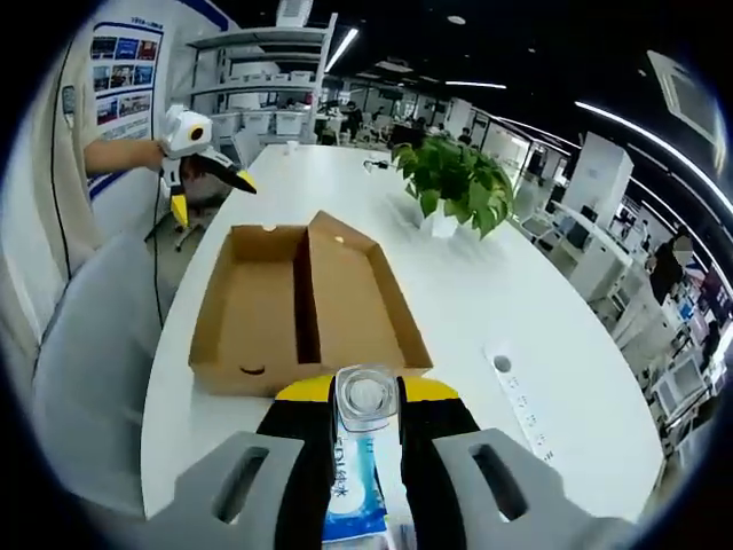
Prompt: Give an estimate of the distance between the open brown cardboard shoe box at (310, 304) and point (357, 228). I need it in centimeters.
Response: They're about 37.3 centimeters apart.

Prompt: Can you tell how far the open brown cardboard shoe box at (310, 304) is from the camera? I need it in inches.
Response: The depth is 12.9 inches.

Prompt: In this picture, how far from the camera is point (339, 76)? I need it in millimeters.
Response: Estimated at 4726 millimeters.

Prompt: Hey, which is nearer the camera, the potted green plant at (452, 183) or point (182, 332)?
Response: Point (182, 332).

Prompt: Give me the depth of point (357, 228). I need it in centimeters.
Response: 65.9 centimeters.

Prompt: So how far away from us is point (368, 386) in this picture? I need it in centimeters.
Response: Close to 9.8 centimeters.

